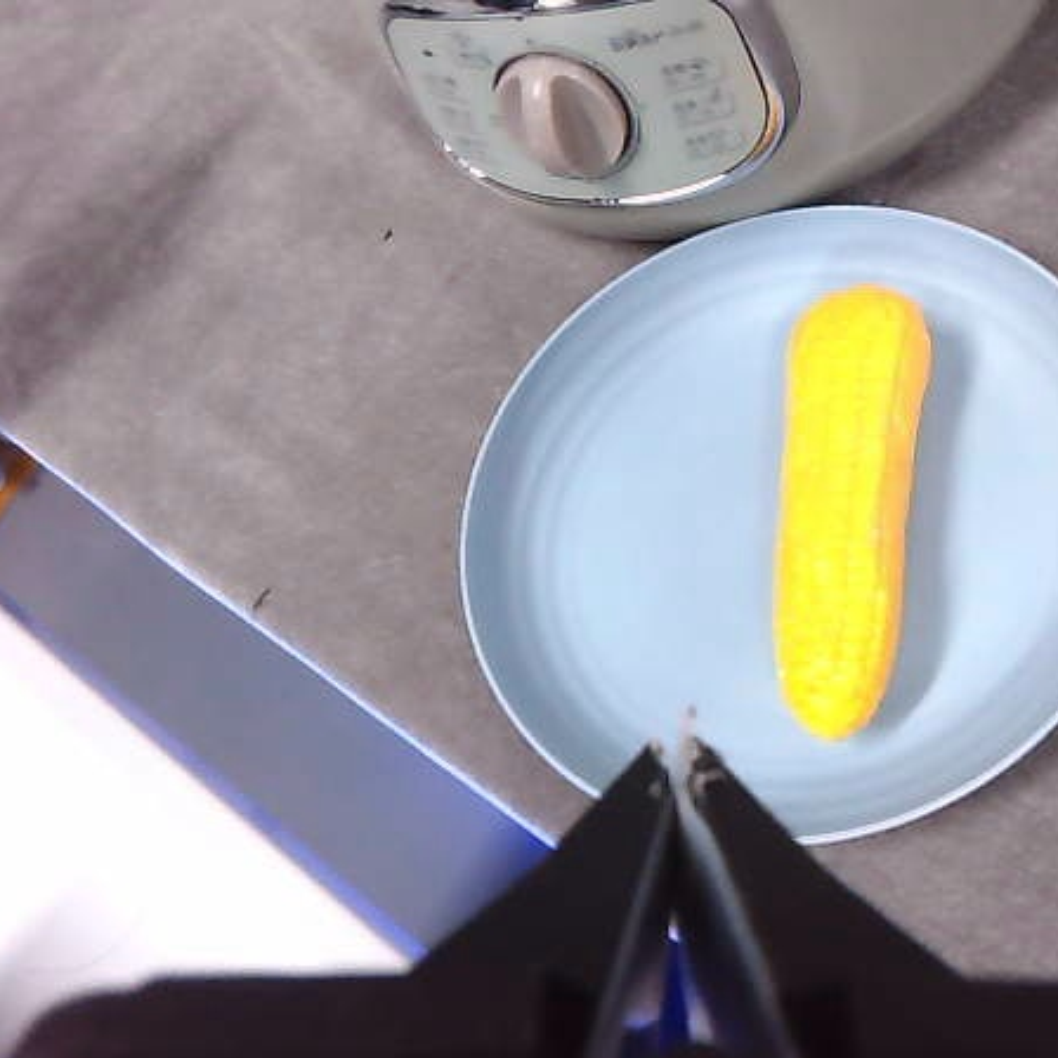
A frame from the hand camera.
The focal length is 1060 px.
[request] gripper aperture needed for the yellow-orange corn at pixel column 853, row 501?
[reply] 0.035 metres
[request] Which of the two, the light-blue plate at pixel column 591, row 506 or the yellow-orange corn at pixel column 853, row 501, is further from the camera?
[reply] the light-blue plate
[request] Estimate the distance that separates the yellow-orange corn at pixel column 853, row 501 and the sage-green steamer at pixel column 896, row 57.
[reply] 0.132 metres
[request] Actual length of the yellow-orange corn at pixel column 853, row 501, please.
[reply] 0.131 metres
